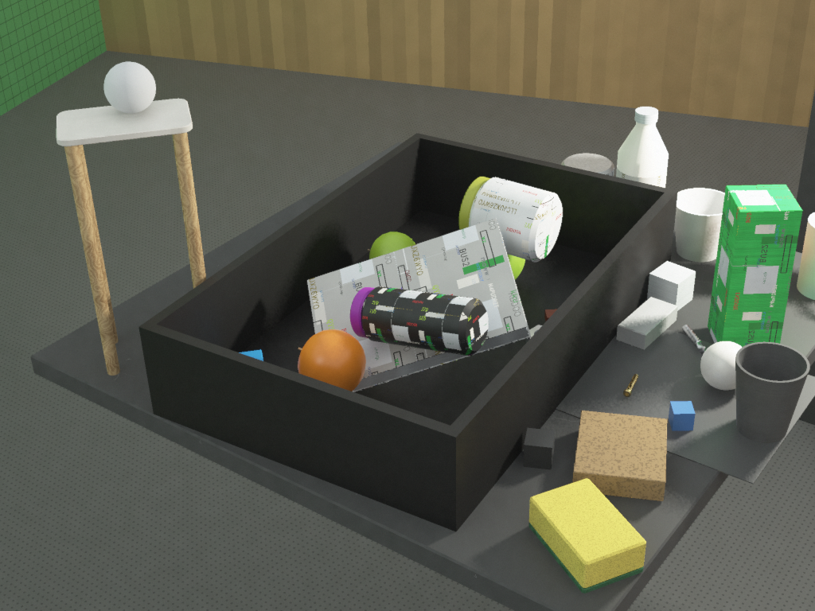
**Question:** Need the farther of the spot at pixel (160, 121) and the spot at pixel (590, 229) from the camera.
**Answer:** The spot at pixel (590, 229).

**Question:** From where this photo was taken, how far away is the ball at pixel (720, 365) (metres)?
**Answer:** 1.35 m.

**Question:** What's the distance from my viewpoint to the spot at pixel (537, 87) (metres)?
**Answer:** 4.41 m.

